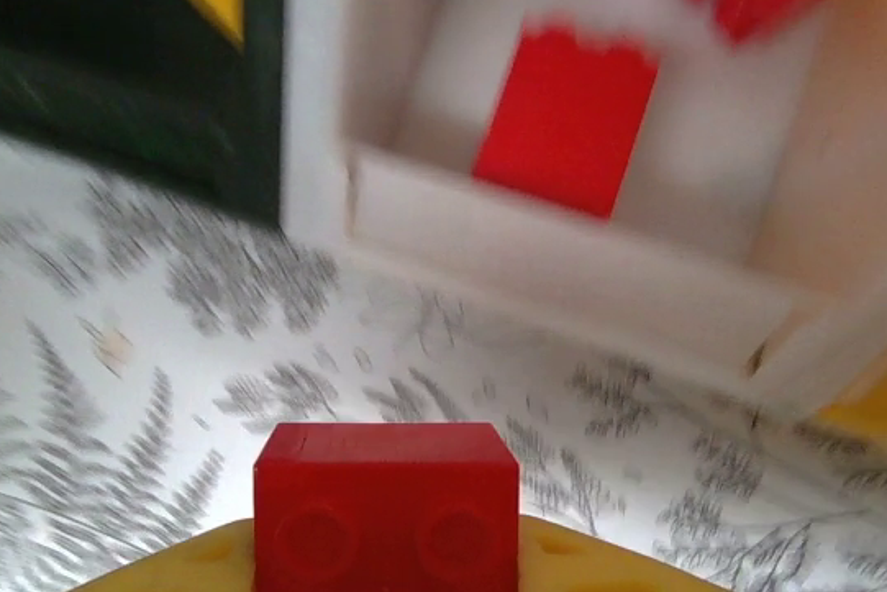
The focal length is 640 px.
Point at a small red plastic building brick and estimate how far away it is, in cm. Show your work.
Pixel: (389, 520)
Opposite edges: (256, 562), (517, 562)
Span in the image = 517 - 256 = 261 px
Physical span ≈ 3.0 cm
Distance = focal length · physical span / span in the image = 640 · 3.0 / 261 = 7.4 cm
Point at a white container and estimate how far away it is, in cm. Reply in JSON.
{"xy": [741, 248], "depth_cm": 16.4}
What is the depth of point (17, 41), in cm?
15.0
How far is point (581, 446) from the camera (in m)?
0.166
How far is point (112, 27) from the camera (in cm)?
19.2
